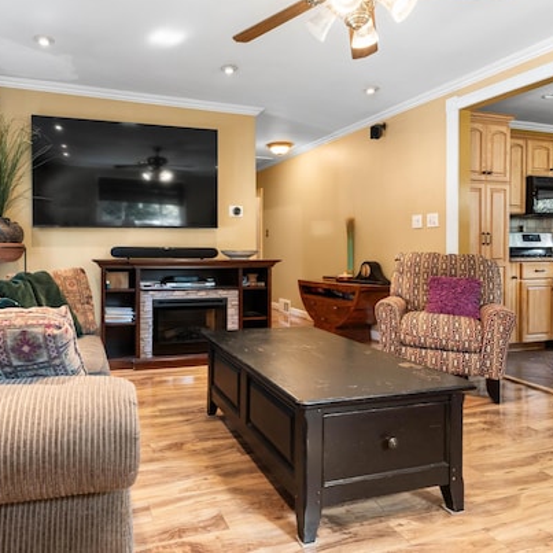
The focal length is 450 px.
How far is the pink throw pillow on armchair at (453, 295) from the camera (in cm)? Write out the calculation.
Endpoints: (427, 297), (481, 297)
Physical span ≈ 36.8 cm
Apparent span = 481 - 427 = 54 px
Distance = focal length · physical span / apparent span = 450 · 36.8 / 54 = 306.7 cm
